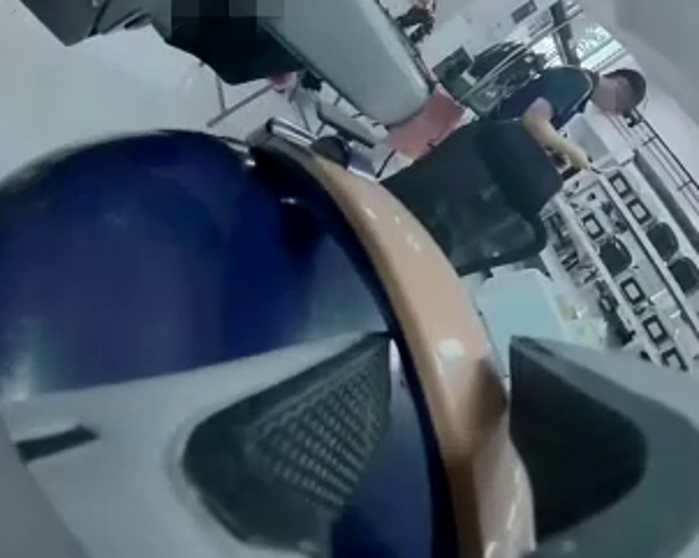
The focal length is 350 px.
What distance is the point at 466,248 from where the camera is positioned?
1053mm

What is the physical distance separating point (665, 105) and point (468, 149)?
7666 mm

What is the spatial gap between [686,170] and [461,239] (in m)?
7.667

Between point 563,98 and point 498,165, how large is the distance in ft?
1.828

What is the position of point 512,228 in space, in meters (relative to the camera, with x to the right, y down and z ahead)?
(0.481, -0.135, 0.966)

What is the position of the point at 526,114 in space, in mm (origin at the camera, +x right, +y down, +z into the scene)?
(716, -660, 1198)

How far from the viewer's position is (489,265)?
3.320 ft

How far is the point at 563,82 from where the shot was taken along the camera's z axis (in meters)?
1.096

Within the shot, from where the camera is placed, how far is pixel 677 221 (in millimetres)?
2070

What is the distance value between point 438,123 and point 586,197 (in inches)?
62.85

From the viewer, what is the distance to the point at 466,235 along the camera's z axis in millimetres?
1051

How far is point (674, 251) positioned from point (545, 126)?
77.22 inches

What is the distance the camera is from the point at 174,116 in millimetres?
1567

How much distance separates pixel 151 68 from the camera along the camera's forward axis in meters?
1.553

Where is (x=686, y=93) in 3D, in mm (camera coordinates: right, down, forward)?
(3077, -1540, 1923)

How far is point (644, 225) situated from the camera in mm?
2134

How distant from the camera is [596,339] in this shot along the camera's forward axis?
1.984 m
